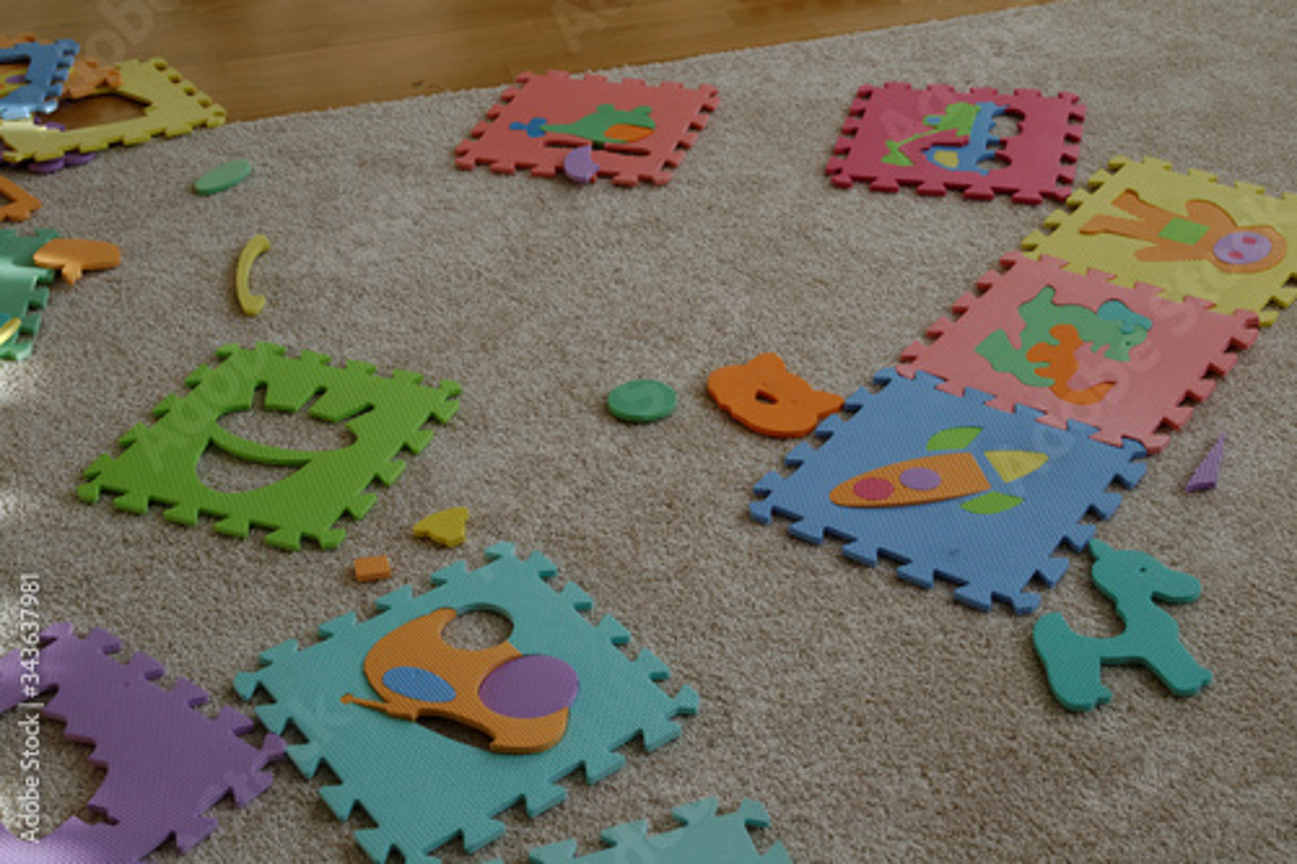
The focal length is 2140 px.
Q: The pink circle shape seen at column 530, row 686 is how far from the camera (m)? Digits only.
A: 1.83
Q: depth of the foam puzzle mat seen at column 948, row 489
In m, please. Digits only.
A: 2.00
Q: I want to know how far pixel column 1077, row 590 is from the camera. In m, please. Digits only.
A: 1.91
Q: what's the real distance the pink circle shape seen at column 530, row 686 to the small green foam piece seen at column 1129, row 644
In m, please. Digits only.
A: 0.51
Q: Would you say the small green foam piece seen at column 1129, row 644 lies more than 1.4 m from where the camera is? True or false?
A: true
Q: Estimate depth: the orange snail shape piece seen at column 470, row 686. In m, please. Digits only.
A: 1.83
Q: What's the distance from my viewpoint to pixel column 927, row 307 (m)? Digits only.
A: 2.25
